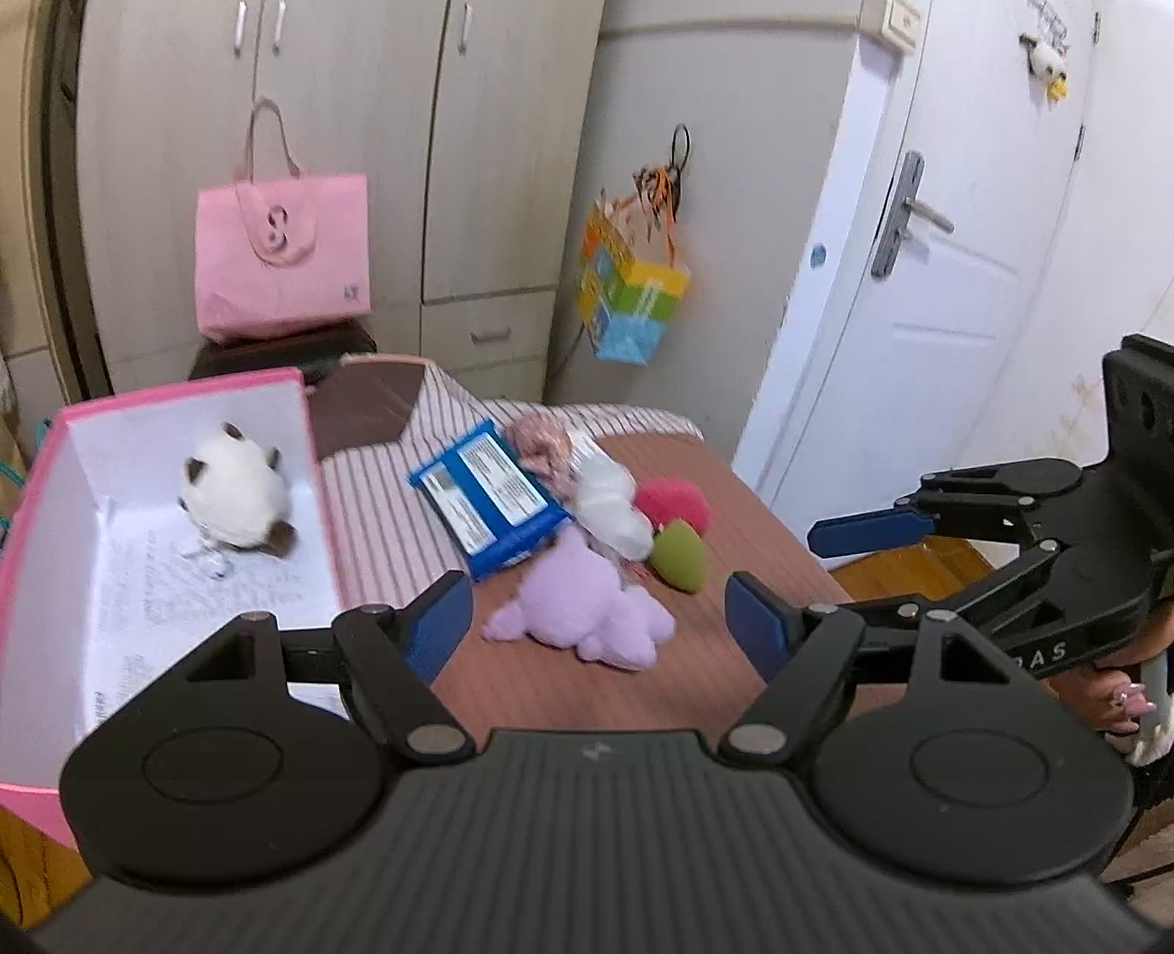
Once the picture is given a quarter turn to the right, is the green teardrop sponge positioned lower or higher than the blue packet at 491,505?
lower
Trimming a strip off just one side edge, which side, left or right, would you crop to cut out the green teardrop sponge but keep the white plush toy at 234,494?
right
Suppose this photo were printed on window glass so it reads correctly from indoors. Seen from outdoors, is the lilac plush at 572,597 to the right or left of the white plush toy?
left
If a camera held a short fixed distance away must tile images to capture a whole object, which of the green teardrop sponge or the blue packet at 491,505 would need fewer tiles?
the green teardrop sponge
